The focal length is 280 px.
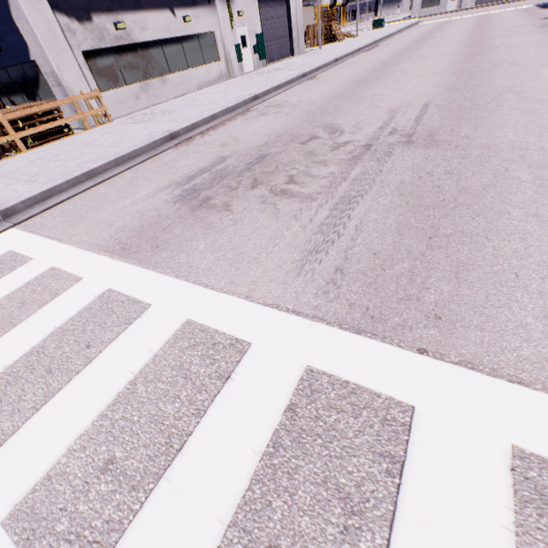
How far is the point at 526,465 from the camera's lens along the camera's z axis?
1.69 m

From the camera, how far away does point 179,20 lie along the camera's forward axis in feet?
49.7

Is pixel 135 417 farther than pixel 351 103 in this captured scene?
No

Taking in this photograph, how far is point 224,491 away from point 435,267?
2.84 m

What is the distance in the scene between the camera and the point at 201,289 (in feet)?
11.1

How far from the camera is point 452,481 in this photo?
169 cm

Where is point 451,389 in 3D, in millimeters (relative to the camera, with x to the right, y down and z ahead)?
(1319, 858, 2088)

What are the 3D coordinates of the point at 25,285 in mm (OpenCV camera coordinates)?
(-3500, 168, 4017)

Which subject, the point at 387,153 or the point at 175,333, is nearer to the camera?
the point at 175,333

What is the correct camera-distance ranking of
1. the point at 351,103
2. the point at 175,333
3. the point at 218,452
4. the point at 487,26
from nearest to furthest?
1. the point at 218,452
2. the point at 175,333
3. the point at 351,103
4. the point at 487,26

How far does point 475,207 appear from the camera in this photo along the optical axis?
381cm

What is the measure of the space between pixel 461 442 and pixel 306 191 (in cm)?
407

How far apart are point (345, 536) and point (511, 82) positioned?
11905mm

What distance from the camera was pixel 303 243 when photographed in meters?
3.77

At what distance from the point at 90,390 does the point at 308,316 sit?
6.92 feet

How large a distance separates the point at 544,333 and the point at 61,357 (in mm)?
4455

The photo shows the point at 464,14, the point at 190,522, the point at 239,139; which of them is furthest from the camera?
the point at 464,14

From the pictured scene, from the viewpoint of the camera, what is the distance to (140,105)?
14320 millimetres

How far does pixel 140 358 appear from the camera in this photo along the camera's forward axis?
108 inches

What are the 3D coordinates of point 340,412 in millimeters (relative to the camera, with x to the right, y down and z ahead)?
(495, 1024, 2086)

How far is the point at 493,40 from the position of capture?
51.4ft

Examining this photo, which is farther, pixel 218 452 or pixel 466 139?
pixel 466 139

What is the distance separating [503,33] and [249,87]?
54.9 feet
